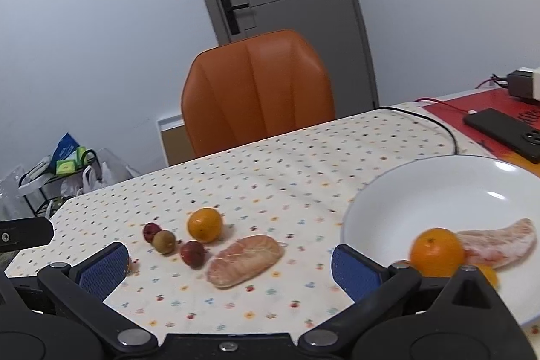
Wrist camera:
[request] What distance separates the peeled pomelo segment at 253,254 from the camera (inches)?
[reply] 11.2 in.
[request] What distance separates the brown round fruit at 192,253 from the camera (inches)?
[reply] 12.2 in.
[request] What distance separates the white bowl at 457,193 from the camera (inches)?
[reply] 9.9 in.
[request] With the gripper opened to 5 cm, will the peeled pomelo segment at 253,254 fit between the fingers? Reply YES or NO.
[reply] YES.
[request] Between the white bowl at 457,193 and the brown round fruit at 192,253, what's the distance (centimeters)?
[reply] 27.3 cm.
